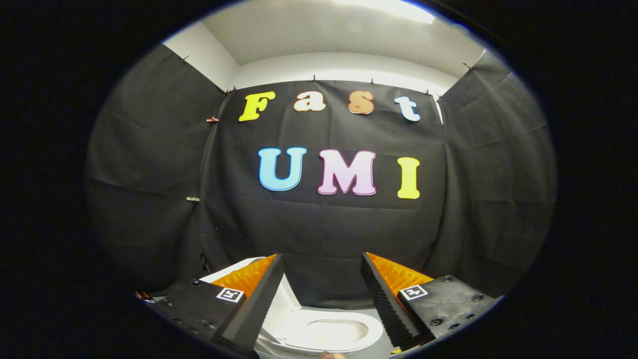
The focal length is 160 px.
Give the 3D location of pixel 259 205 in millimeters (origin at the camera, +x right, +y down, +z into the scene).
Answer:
(-409, 142, 981)

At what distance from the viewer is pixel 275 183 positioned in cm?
101.3

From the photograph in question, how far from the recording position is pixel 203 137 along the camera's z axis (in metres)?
1.08

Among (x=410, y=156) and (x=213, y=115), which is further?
(x=213, y=115)

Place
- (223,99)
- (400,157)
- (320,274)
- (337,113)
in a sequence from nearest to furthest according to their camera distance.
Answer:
(320,274) → (400,157) → (337,113) → (223,99)

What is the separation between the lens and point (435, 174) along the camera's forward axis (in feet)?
3.28

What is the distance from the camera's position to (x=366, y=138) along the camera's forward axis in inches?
42.81

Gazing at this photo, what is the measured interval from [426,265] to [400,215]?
0.54m

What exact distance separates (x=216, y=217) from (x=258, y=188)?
43.1 cm

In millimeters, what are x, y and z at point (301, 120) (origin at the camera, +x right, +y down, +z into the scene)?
(-170, -573, 1153)

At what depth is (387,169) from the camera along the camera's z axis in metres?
1.01

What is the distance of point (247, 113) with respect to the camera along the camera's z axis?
1209 millimetres

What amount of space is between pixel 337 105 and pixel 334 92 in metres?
0.20

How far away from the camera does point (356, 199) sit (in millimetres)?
966

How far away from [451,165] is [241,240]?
1660 millimetres

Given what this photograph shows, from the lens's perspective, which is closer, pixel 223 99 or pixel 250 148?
pixel 250 148

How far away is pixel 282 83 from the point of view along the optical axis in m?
1.30

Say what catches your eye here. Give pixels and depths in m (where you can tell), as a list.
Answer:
- white panel (286, 301)
- small square black-and-white marker (230, 294)
- plain white wall (339, 65): 1.371 m
- booth wall (324, 224): 0.944 m
- bright light strip (394, 7)
- toilet (324, 334)
